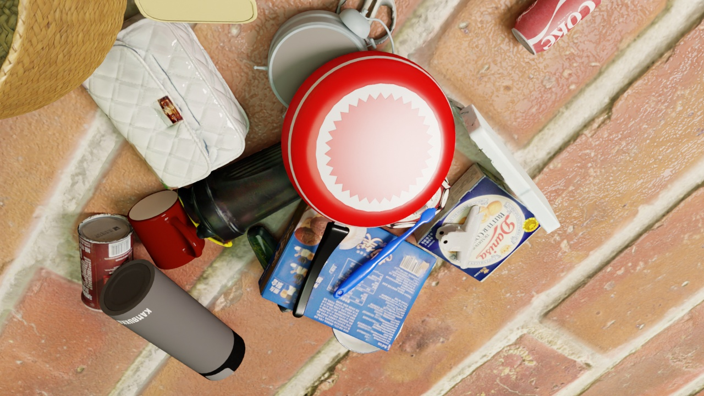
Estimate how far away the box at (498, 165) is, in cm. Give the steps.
Edges: (448, 101), (556, 229)
True size parallel to the image plane ≈ 21.7 cm
Size in the image = √((556 - 448)² + (229 - 101)²) = 167 px
Focal length ≈ 500 px
Distance from the camera = focal length × true size / size in the image = 500 × 21.7 / 167 = 65.0 cm
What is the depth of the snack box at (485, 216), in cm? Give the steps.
Edges: (504, 188), (442, 259)
True size parallel to the image plane ≈ 14.3 cm
Size in the image = √((504 - 442)² + (259 - 188)²) = 94 px
Distance from the camera = focal length × true size / size in the image = 500 × 14.3 / 94 = 76.1 cm
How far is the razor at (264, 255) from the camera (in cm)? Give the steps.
Edges: (252, 226), (290, 310)
True size parallel to the image plane ≈ 13.7 cm
Size in the image = √((290 - 252)² + (310 - 226)²) = 92 px
Distance from the camera = focal length × true size / size in the image = 500 × 13.7 / 92 = 74.5 cm
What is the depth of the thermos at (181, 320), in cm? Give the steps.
Edges: (110, 276), (241, 363)
True size parallel to the image plane ≈ 22.8 cm
Size in the image = √((241 - 110)² + (363 - 276)²) = 157 px
Distance from the camera = focal length × true size / size in the image = 500 × 22.8 / 157 = 72.6 cm
